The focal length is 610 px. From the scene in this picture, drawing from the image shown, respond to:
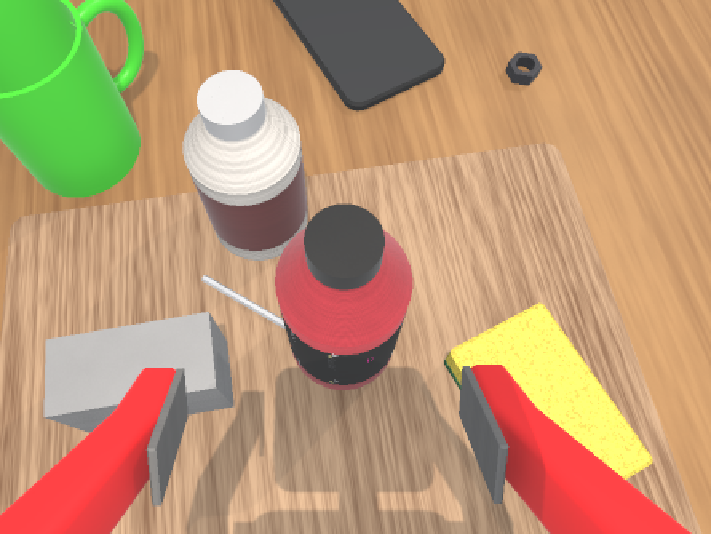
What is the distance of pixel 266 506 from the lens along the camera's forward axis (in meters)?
0.321

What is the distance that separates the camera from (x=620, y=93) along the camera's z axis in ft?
1.388

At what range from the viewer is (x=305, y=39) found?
16.75 inches

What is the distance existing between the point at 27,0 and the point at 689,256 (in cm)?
40.7

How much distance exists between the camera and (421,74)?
416 mm

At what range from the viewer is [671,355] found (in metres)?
0.359

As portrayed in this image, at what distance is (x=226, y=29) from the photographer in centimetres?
43.8

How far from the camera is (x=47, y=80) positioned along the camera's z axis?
29.0cm

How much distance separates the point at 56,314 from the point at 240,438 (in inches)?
5.24

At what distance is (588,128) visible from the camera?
0.412 metres

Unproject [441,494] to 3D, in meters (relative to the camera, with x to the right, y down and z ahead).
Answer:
(0.043, 0.115, 0.327)

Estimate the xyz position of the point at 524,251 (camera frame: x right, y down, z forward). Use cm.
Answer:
(10.0, -1.0, 37.7)
